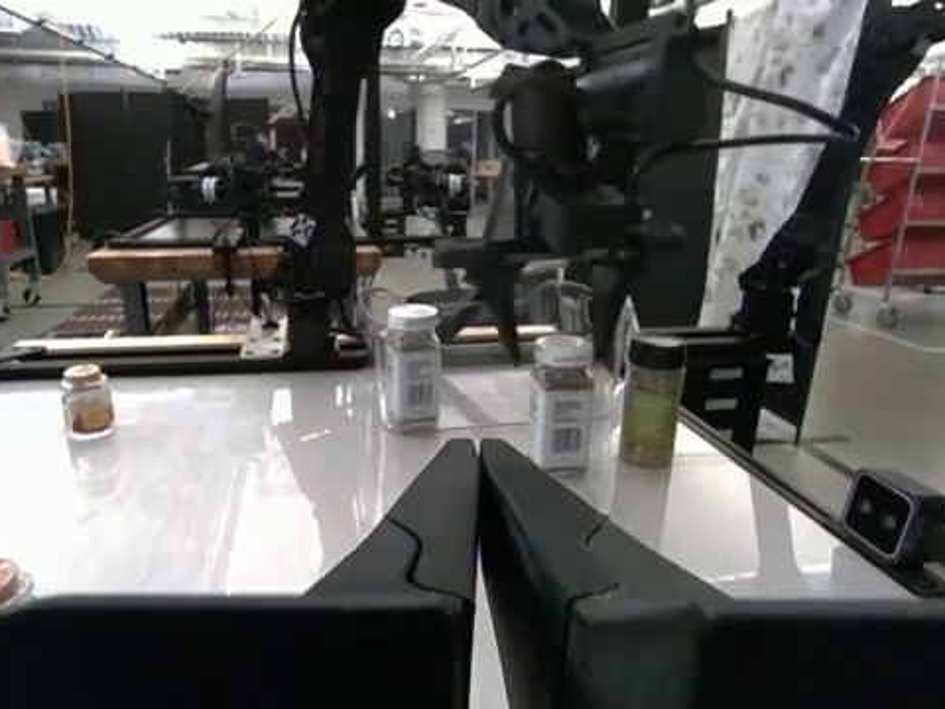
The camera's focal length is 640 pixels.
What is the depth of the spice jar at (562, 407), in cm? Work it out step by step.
Physical span ~ 11.2 cm
Endpoints: (562, 335), (562, 471)
Span in the image = 471 - 335 = 136 px
Distance from the camera = focal length * physical span / span in the image = 640 * 11.2 / 136 = 52.7 cm
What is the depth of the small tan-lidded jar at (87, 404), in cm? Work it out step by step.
Physical span ~ 6.6 cm
Endpoints: (85, 364), (90, 437)
Span in the image = sqrt((90 - 85)**2 + (437 - 364)**2) = 73 px
Distance from the camera = focal length * physical span / span in the image = 640 * 6.6 / 73 = 57.9 cm
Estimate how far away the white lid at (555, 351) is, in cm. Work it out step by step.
Physical span ~ 4.4 cm
Endpoints: (534, 351), (591, 351)
Span in the image = 591 - 534 = 57 px
Distance from the camera = focal length * physical span / span in the image = 640 * 4.4 / 57 = 49.4 cm
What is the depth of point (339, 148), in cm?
66.8
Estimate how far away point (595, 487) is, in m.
0.50
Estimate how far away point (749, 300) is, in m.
0.86
